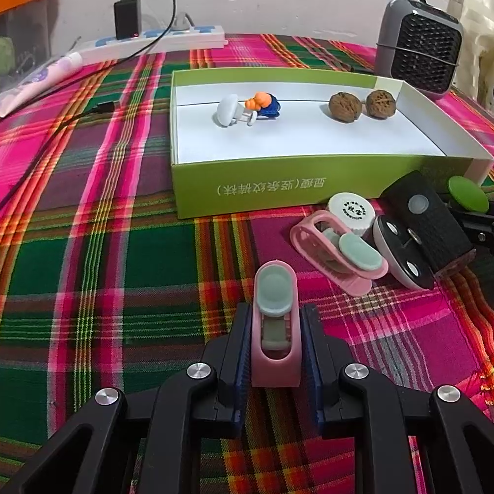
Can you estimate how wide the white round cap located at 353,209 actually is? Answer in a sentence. The white round cap located at 353,209 has a width of 26 millimeters.
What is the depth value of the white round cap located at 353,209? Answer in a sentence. From where the picture was taken, the white round cap located at 353,209 is about 155 millimeters away.
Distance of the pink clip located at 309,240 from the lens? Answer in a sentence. The camera depth at the pink clip located at 309,240 is 144 millimeters.
